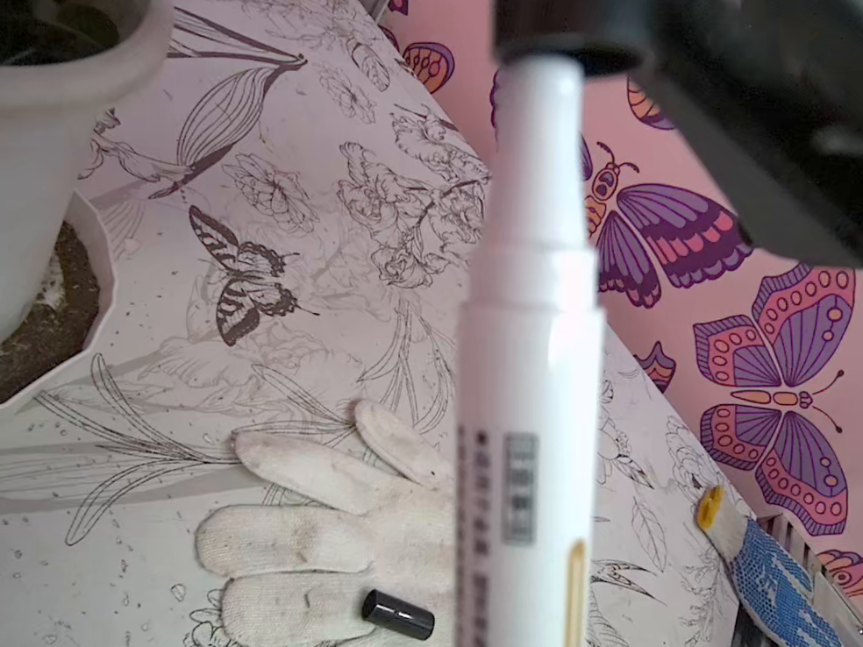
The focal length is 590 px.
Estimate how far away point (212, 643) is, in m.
0.238
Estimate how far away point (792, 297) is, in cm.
59.2
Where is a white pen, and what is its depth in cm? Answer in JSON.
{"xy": [538, 636], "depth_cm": 5.0}
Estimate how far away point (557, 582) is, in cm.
5.0
